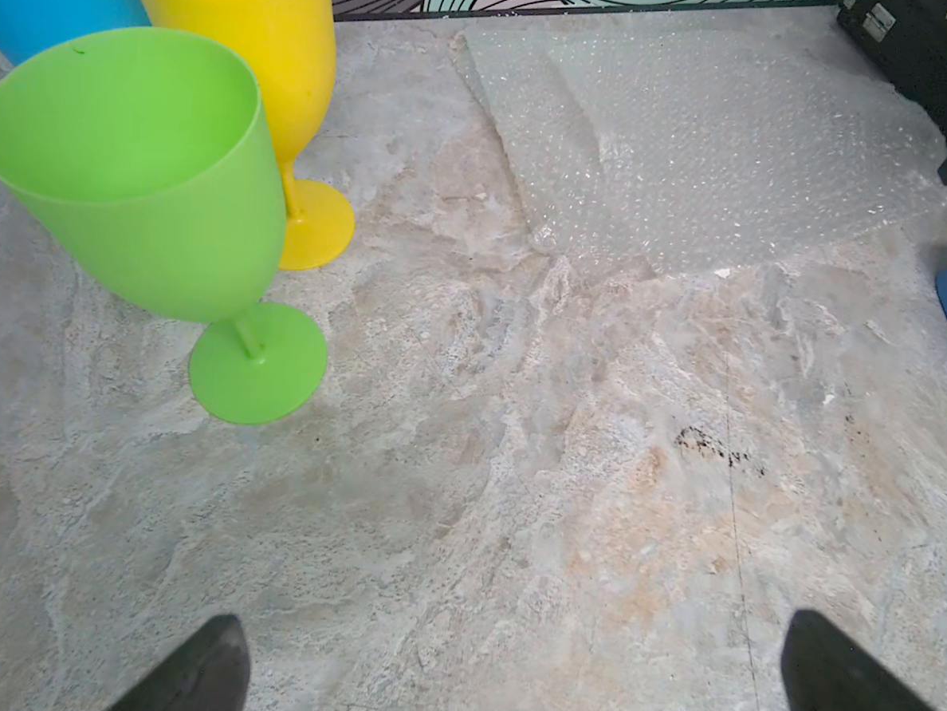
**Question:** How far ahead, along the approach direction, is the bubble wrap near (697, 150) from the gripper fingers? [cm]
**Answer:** About 41.0 centimetres, forward only.

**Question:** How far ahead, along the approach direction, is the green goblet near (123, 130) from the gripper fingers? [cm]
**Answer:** About 15.8 centimetres, forward only.

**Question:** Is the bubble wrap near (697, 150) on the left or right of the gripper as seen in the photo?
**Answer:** From what I can see, right.

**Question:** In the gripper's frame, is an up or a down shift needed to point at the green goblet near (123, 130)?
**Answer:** Shift up.

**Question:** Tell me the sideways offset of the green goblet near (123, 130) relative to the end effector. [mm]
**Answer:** I'd say 154 millimetres to the left.

